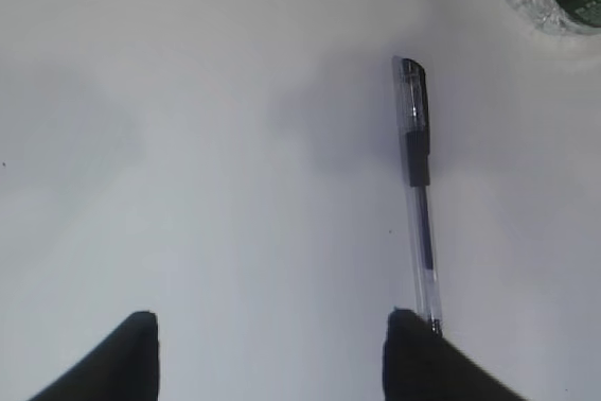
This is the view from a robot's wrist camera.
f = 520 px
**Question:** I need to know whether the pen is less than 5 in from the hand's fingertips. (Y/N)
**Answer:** N

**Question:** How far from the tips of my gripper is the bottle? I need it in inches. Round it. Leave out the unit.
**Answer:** 9

